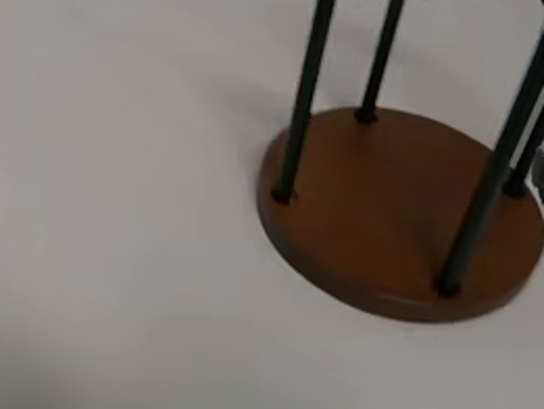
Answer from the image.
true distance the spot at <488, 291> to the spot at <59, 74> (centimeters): 18.5
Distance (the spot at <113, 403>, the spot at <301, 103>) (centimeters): 10.2
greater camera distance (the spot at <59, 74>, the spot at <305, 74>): spot at <59, 74>
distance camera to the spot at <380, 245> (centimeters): 26.9
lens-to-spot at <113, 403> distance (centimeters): 22.4
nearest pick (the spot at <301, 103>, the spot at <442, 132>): spot at <301, 103>
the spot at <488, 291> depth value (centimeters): 26.2
